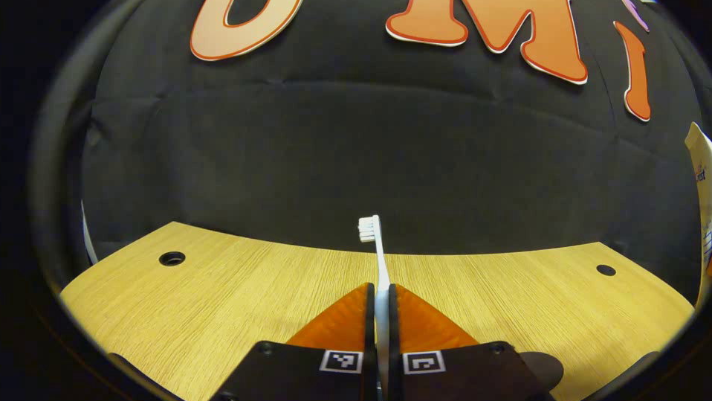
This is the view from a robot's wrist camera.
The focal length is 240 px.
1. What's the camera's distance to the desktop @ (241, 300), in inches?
11.6
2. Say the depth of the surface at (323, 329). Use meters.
0.097
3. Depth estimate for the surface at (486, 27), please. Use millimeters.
244
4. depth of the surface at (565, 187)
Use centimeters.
35.2
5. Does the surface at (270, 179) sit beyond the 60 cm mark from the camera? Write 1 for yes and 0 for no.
0
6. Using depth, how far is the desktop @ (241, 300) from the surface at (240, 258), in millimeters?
125
